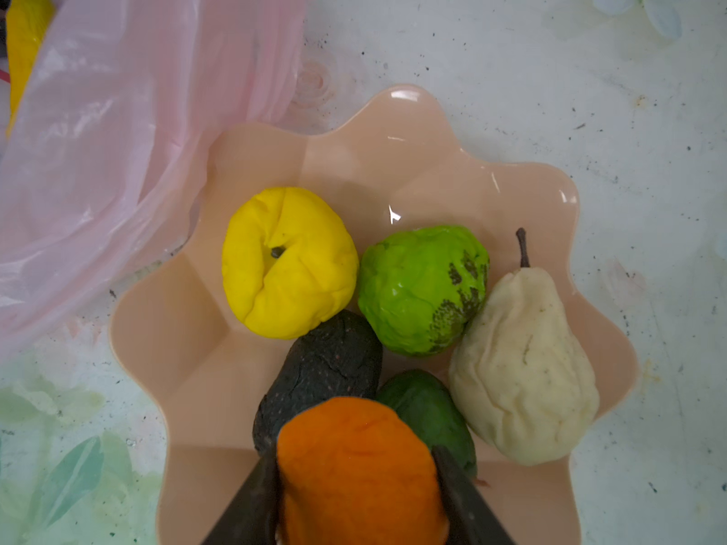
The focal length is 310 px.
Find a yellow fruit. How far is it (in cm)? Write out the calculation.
Position in the image: (289, 261)
Endpoints: (246, 202), (322, 322)
Apparent size = sqrt((322 - 246)**2 + (322 - 202)**2) = 142 px
True size ~ 6.0 cm
Depth = focal length * true size / apparent size = 310 * 6.0 / 142 = 13.1 cm
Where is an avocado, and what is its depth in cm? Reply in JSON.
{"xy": [316, 373], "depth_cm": 15.4}
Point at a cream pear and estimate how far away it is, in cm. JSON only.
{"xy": [524, 373], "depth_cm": 13.3}
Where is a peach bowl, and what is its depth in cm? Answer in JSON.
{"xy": [401, 156], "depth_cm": 18.2}
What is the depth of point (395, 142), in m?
0.177
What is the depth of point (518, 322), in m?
0.143
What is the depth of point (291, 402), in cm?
15.2
